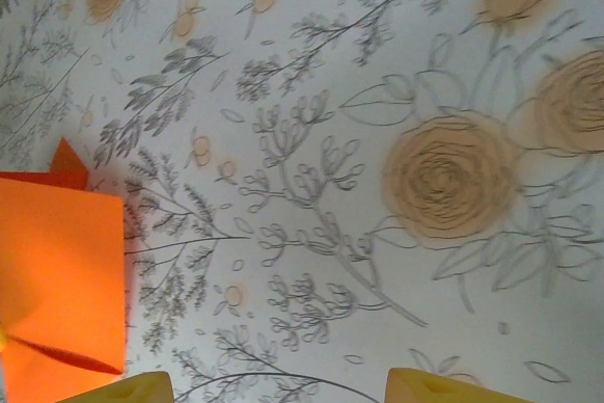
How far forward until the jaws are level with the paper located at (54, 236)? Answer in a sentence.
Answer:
The approach-axis offset between the TCP and the paper located at (54, 236) is 12.1 centimetres.
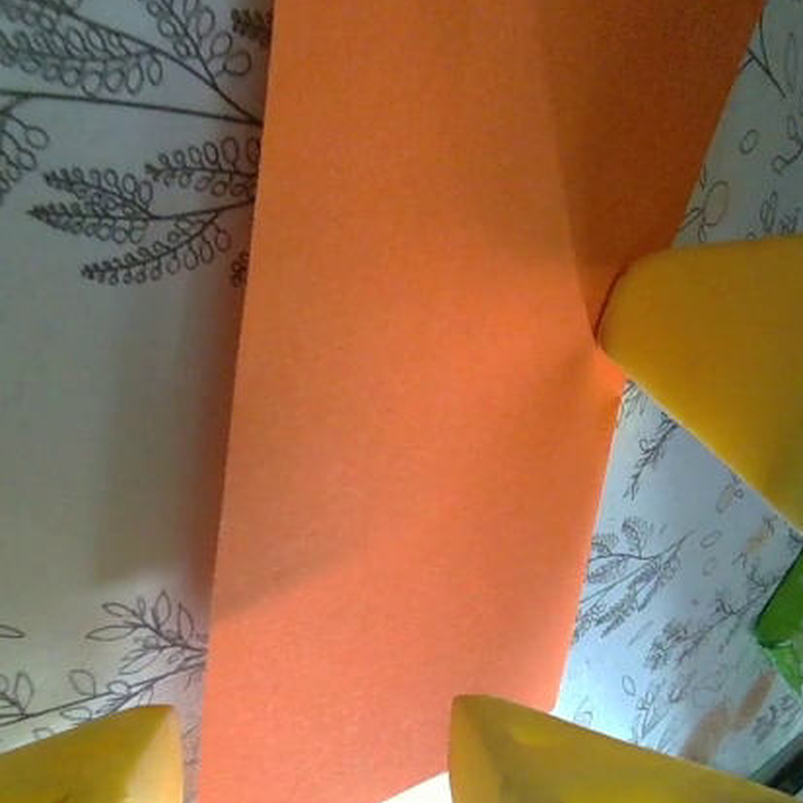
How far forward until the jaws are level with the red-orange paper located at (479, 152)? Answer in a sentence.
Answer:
The approach-axis offset between the TCP and the red-orange paper located at (479, 152) is 4.2 centimetres.
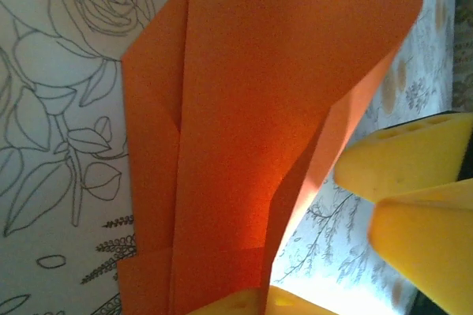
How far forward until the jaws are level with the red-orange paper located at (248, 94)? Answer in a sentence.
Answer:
The approach-axis offset between the TCP and the red-orange paper located at (248, 94) is 3.6 centimetres.
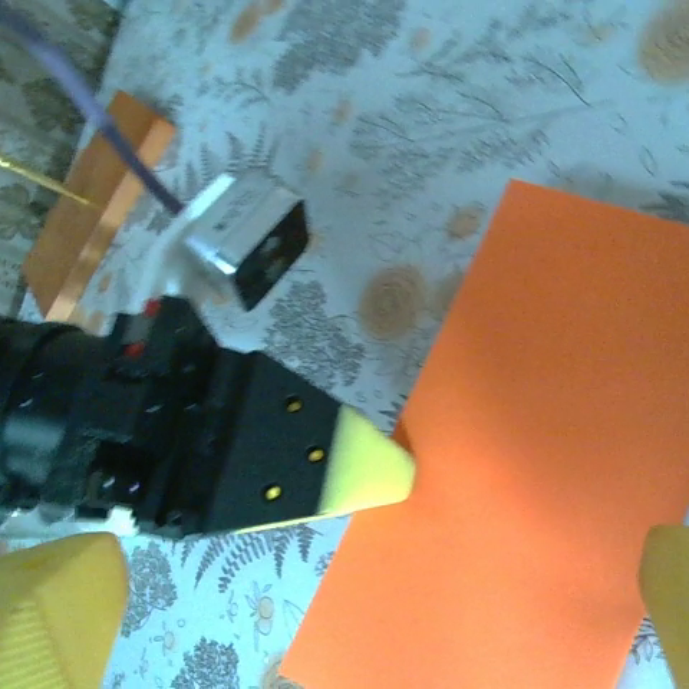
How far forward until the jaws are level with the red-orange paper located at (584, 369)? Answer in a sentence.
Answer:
The approach-axis offset between the TCP and the red-orange paper located at (584, 369) is 10.5 centimetres.
